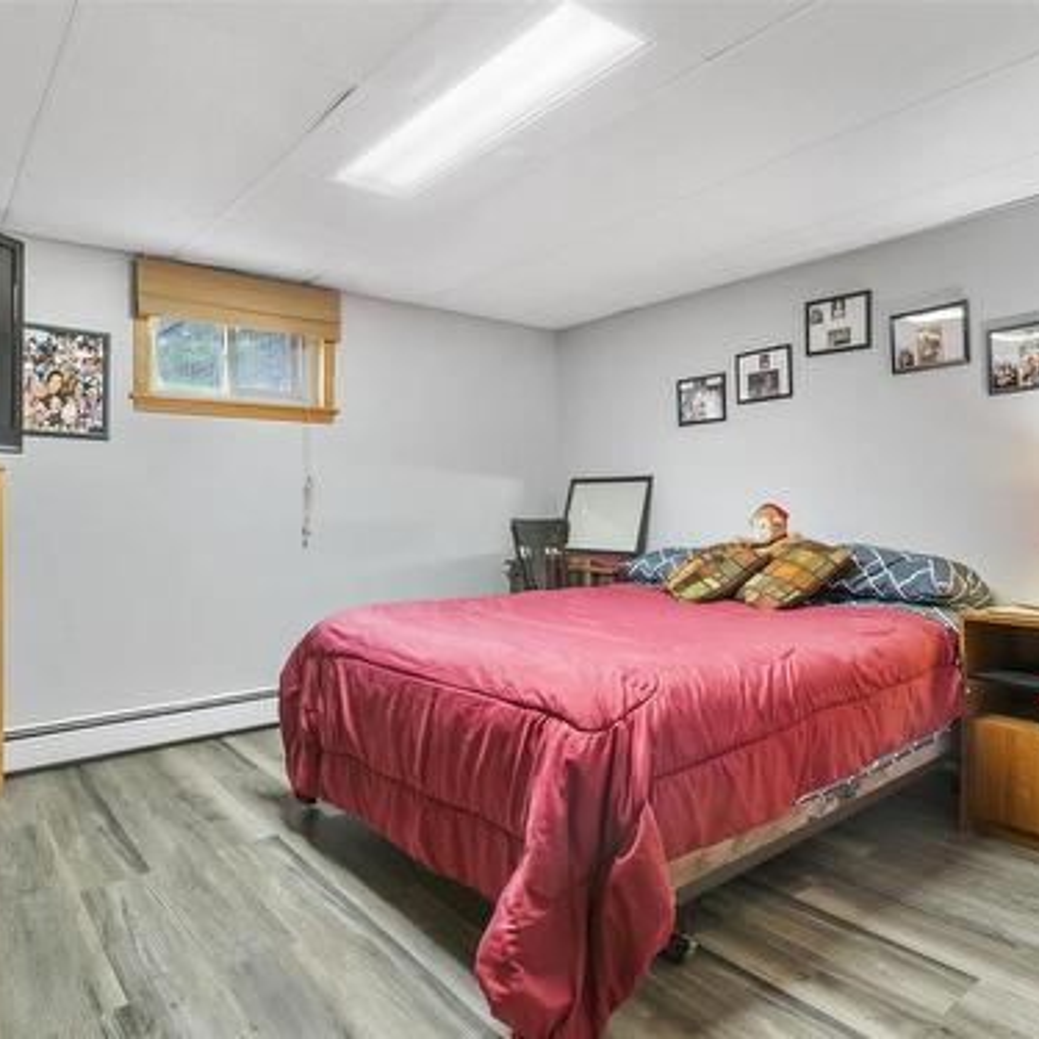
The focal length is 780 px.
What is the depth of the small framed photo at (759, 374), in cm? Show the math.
Opposite edges: (763, 347), (763, 402)
True size ≈ 27.2 cm
Size in pixels = 402 - 347 = 55 px
Depth = focal length * true size / size in pixels = 780 * 27.2 / 55 = 385.7 cm
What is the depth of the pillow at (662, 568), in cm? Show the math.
Opposite edges: (622, 568), (693, 555)
True size ≈ 36.5 cm
Size in pixels = sqrt((693 - 622)^2 + (568 - 555)^2) = 72 px
Depth = focal length * true size / size in pixels = 780 * 36.5 / 72 = 395.4 cm
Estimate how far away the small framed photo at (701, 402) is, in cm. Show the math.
Opposite edges: (701, 375), (701, 425)
True size ≈ 26.7 cm
Size in pixels = 425 - 375 = 50 px
Depth = focal length * true size / size in pixels = 780 * 26.7 / 50 = 416.5 cm
